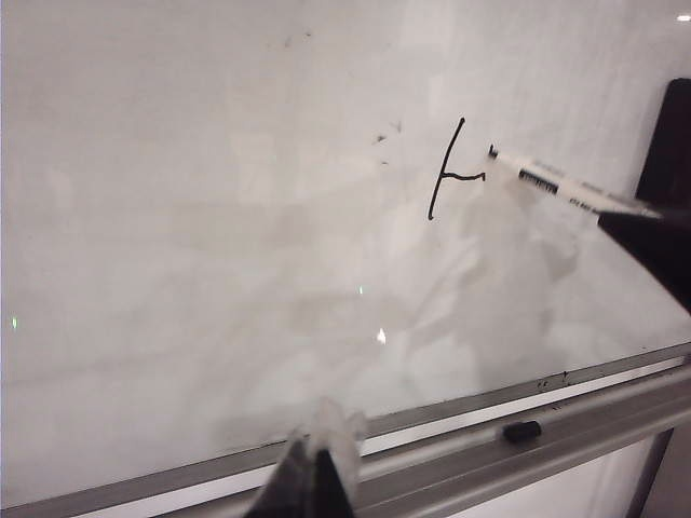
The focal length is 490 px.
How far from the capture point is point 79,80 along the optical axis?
228 mm

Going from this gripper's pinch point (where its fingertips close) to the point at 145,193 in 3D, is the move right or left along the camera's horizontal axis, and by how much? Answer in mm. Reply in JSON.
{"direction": "left", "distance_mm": 101}

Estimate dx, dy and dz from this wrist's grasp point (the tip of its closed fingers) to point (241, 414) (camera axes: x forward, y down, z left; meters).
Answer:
(0.250, 0.071, 0.070)

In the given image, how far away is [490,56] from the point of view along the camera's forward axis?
1.078ft

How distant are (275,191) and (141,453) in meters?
0.19

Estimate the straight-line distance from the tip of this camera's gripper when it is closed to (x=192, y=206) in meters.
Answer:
0.21

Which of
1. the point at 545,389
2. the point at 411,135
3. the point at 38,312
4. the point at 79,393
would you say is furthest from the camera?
the point at 545,389

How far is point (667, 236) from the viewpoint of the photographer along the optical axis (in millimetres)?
271

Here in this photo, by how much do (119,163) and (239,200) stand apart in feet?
0.21

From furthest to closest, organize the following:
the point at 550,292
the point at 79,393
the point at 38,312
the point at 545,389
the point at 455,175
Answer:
the point at 545,389, the point at 550,292, the point at 455,175, the point at 79,393, the point at 38,312

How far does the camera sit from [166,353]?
0.985 feet

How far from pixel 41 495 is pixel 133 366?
9.9 cm

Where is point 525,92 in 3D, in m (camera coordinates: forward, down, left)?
(0.354, -0.121, -0.122)

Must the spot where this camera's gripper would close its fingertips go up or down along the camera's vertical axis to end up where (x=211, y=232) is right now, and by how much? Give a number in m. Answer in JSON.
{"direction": "up", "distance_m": 0.054}

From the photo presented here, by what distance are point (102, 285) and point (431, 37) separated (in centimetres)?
24.1

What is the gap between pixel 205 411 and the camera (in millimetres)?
330

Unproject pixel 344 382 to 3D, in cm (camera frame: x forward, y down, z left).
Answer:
(38.0, 9.5, 0.8)

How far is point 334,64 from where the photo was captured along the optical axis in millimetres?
281

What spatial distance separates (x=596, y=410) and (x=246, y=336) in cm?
40.3

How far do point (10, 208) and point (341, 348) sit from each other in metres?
0.22

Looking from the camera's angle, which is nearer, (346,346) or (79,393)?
(79,393)

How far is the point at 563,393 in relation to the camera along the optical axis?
52.0cm

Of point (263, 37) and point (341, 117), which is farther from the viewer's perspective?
point (341, 117)

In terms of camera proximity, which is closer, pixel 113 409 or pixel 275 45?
pixel 275 45

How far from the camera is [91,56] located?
0.23 metres

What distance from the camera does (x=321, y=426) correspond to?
1.261 ft

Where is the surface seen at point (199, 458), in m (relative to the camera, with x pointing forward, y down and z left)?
(0.342, 0.138, 0.108)
